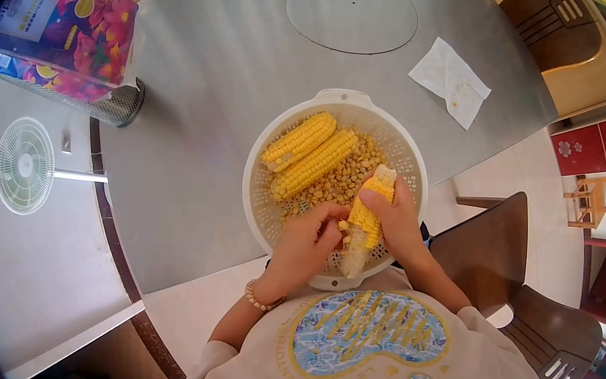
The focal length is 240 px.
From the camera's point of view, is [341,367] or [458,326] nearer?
[341,367]

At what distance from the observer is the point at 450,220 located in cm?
97.0

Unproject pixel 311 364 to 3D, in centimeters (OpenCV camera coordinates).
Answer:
(0.4, 15.1, 16.8)

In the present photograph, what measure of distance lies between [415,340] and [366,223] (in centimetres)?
14.0

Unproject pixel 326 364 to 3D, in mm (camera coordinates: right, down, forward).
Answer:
(17, 150, 165)

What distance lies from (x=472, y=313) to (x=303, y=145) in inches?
12.85

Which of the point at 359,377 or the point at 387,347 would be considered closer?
the point at 359,377

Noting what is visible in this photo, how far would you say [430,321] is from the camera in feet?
0.637

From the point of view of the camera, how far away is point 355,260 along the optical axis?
0.272 m

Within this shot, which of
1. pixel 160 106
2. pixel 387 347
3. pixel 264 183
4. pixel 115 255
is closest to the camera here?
pixel 387 347

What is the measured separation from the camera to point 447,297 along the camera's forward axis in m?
0.260

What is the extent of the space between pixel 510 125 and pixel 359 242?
6.087 feet

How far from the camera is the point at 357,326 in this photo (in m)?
0.200

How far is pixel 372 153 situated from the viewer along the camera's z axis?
371 mm

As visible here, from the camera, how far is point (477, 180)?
93.6 centimetres

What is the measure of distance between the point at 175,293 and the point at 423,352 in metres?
1.276

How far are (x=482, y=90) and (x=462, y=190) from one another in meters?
0.722

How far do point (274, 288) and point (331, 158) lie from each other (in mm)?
187

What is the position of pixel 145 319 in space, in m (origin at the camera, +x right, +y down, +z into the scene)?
(-1.007, 0.801, 1.088)

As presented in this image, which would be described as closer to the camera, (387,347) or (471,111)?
(387,347)

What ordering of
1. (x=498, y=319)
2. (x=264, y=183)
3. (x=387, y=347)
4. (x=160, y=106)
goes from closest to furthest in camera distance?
(x=387, y=347)
(x=264, y=183)
(x=160, y=106)
(x=498, y=319)

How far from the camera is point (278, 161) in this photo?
313 mm

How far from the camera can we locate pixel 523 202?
1.758 ft
